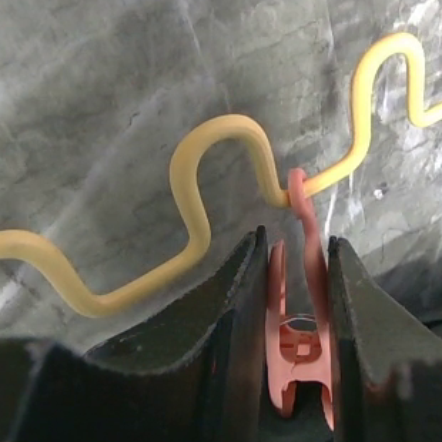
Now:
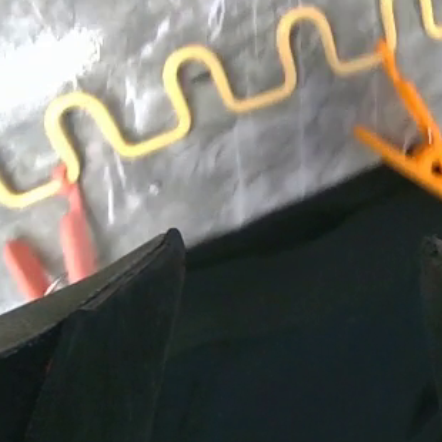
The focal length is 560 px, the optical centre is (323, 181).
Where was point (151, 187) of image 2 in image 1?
[376, 191]
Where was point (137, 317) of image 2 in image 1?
on the gripper
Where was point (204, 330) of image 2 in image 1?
hidden
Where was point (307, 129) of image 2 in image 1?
out of view
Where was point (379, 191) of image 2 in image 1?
out of view
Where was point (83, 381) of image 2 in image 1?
on the gripper
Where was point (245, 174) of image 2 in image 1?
out of view
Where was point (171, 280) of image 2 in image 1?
on the gripper
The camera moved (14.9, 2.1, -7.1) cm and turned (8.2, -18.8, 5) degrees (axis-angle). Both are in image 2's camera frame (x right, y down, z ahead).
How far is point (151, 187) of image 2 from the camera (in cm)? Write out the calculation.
Match in image 1: (376, 191)
Lens distortion: small
With the camera's turn undone = (376, 191) rotated by (-8.2, 18.8, -5) degrees = (581, 263)
Disparity in x = 581 − 151 = 430 px
Pixels from centre = 581 − 323 = 258 px
Depth = (focal length × move right − pixels from centre × move ahead) / disparity = (560 × 14.9 − 258 × (-7.1)) / 430 = (8344 − (-1831.8)) / 430 = 10175.8 / 430 = 23.7 cm
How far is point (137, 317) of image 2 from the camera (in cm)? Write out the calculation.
Match in image 1: it moves with the camera, so can't triangulate
Depth by eye ≈ 11.3 cm
